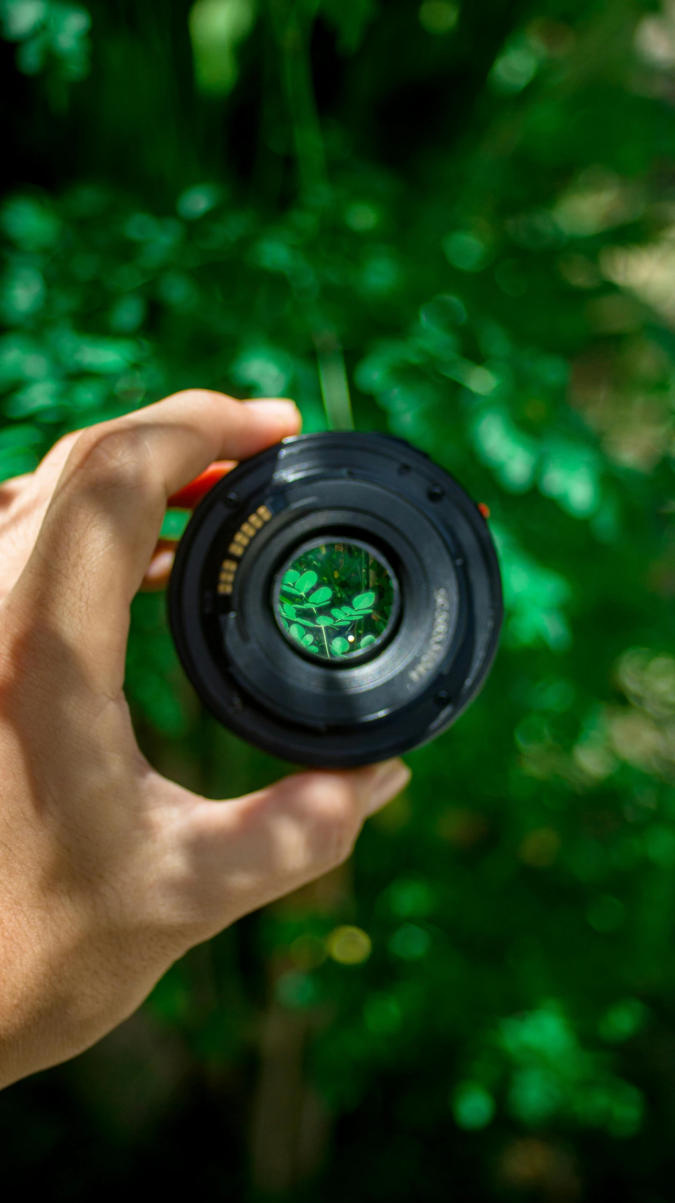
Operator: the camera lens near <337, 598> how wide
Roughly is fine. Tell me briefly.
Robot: Measured across, the camera lens near <337, 598> comes to 7 centimetres.
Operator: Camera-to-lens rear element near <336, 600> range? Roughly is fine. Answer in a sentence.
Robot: The camera is separated from the lens rear element near <336, 600> by 21 centimetres.
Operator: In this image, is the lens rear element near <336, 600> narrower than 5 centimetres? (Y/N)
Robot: Y.
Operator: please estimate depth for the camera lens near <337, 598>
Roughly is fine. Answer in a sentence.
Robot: The estimated depth of the camera lens near <337, 598> from the camera is 21 centimetres.
